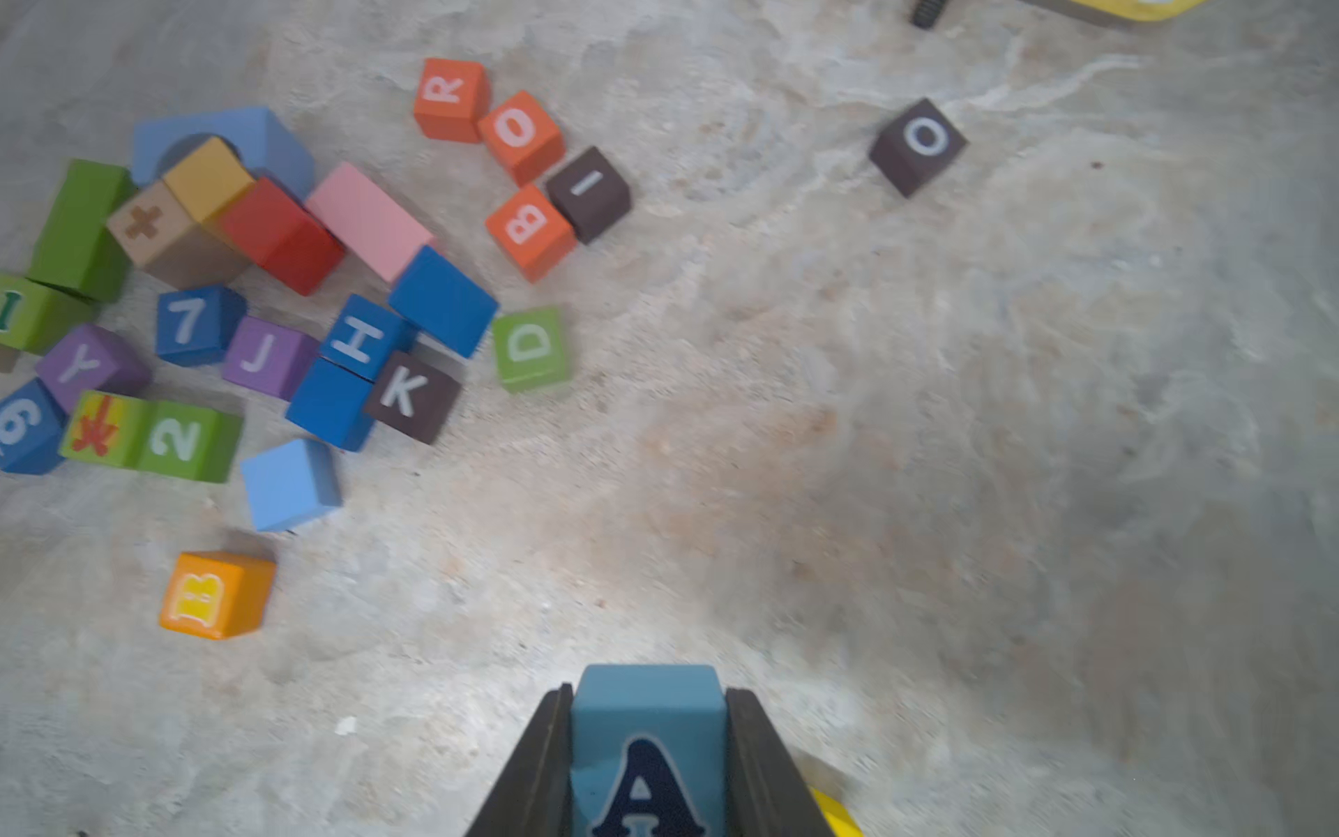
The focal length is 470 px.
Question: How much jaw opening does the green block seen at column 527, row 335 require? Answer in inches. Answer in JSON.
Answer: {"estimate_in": 1.2}

